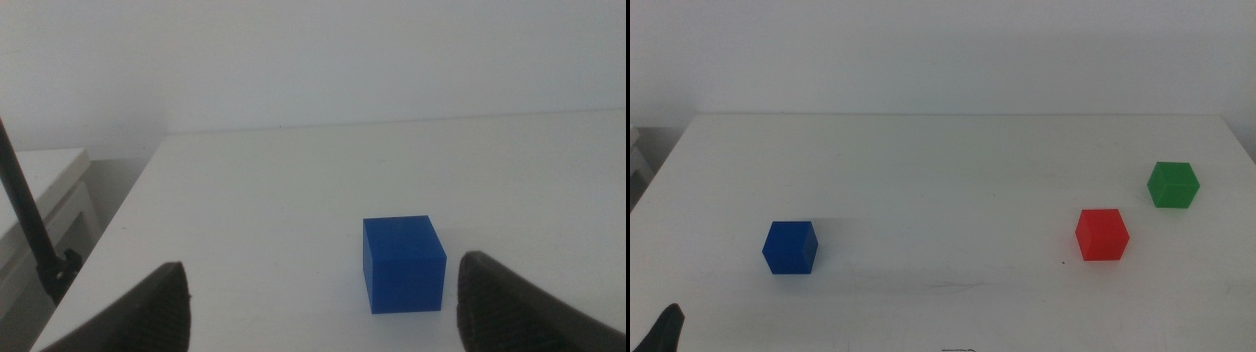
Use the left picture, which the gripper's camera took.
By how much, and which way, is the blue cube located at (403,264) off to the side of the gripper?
5.7 centimetres right

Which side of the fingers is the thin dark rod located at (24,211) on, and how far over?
26.3 centimetres left

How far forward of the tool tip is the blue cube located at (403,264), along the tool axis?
15.4 centimetres

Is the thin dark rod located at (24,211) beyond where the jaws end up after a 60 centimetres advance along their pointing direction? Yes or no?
no

